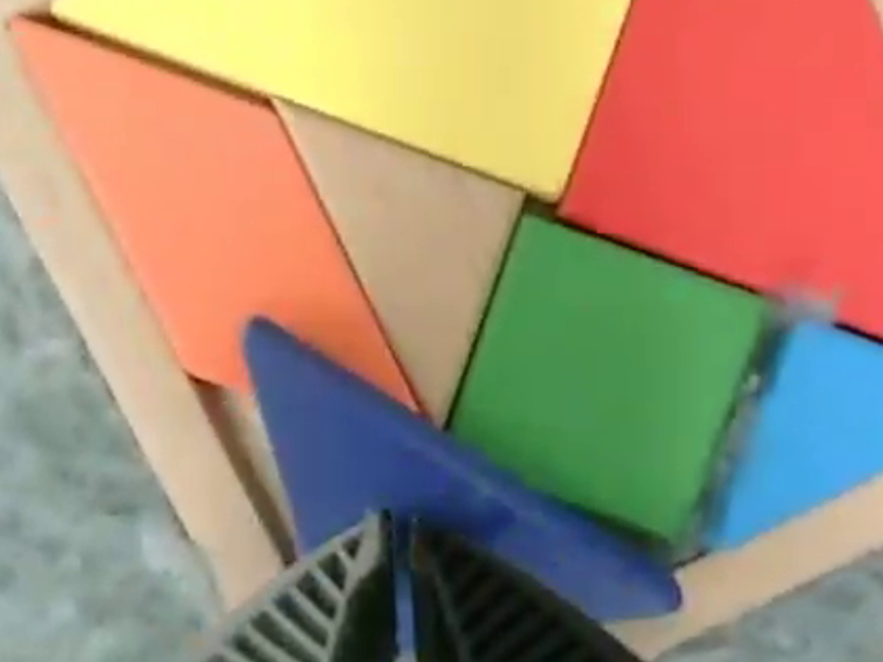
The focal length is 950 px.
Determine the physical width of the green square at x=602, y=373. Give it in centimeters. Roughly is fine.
approximately 4 centimeters

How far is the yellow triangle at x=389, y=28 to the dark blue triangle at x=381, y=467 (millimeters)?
approximately 56 millimeters

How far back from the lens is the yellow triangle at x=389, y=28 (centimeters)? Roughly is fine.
approximately 12 centimeters

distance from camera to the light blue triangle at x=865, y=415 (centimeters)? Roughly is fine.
approximately 13 centimeters

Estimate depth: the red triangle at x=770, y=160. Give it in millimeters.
approximately 125 millimeters

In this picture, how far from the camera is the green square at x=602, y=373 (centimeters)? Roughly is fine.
approximately 13 centimeters

